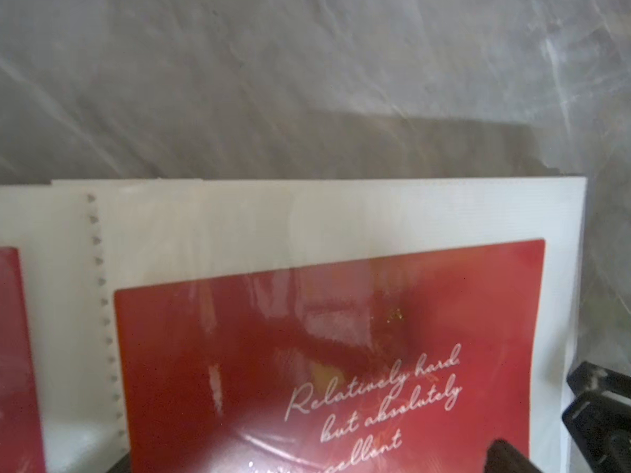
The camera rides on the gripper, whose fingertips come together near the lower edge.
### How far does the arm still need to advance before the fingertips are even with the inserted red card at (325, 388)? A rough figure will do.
Around 2 centimetres

